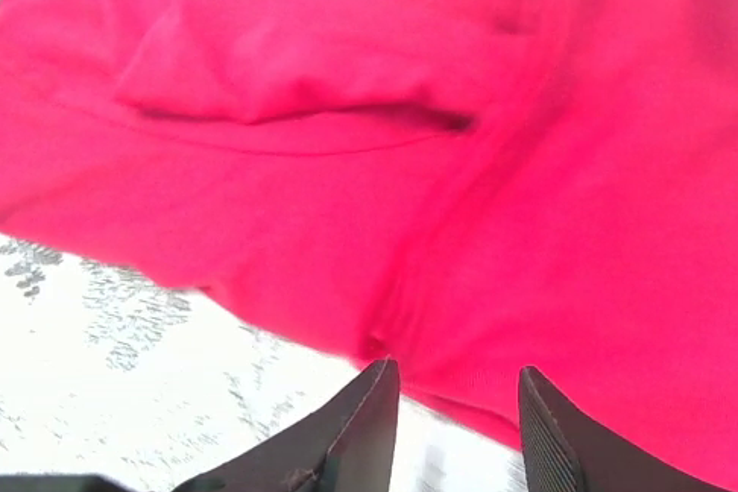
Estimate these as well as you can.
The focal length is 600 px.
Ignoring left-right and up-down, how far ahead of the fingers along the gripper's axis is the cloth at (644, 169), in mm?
~99 millimeters
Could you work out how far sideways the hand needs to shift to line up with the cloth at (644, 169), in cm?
7.0 centimeters to the right
